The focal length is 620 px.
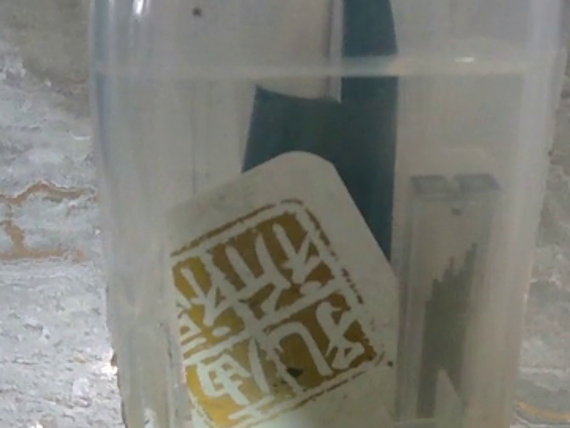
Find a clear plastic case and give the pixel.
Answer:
(315,178)

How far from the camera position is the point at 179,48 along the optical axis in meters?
0.080

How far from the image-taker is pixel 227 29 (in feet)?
0.257

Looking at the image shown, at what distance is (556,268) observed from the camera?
134 mm

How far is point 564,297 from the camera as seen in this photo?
0.445ft

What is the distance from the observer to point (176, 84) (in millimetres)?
81

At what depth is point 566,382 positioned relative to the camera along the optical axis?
0.142 metres

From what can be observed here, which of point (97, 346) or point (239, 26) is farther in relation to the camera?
point (97, 346)

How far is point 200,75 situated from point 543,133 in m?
0.077

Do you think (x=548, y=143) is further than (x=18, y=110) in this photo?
No

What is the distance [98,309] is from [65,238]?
20mm

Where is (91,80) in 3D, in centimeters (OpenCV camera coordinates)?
(-4.3, -2.9, 14.0)

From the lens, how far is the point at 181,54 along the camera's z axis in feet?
0.264

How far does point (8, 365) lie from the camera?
0.171m

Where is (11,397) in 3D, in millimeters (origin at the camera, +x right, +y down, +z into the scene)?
(-76, 51, 174)

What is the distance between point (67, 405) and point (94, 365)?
1.7 centimetres

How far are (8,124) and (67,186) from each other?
19 millimetres

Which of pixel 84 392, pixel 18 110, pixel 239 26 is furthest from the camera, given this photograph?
pixel 84 392
